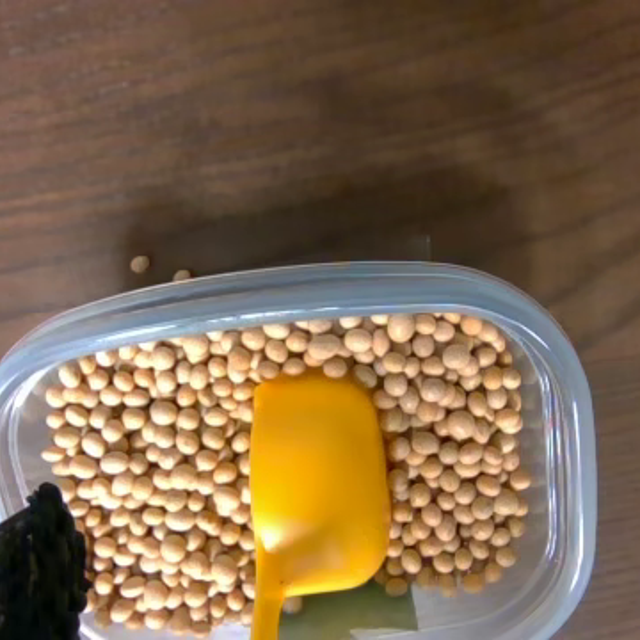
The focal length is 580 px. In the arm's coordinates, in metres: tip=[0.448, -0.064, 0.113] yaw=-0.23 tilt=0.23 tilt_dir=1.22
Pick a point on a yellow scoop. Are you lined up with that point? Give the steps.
Yellow scoop: pixel (320, 495)
Spot straight below the gripper: (339, 396)
Gap right in the image ≈ -0.005 m
Gap up in the image ≈ -0.025 m
Image right, in the arm's axes = (cos(yaw), sin(yaw)) = (cos(-0.23), sin(-0.23)) = (0.974, -0.228)
Image up, in the arm's axes = (-sin(yaw), cos(yaw)) = (0.228, 0.974)
Move = gap right * image right + gap up * image up = -0.005 * (0.974, -0.228) + (-0.025) * (0.228, 0.974) = (-0.011, -0.023) m
Goal = tip + move = (0.448, -0.064) + (-0.011, -0.023) = (0.437, -0.087) m
Length of the move = sqrt((-0.011)^2 + (-0.023)^2) = 0.025 m
Lined up (within 0.02 m)? 0.025 >= 0.02, so no
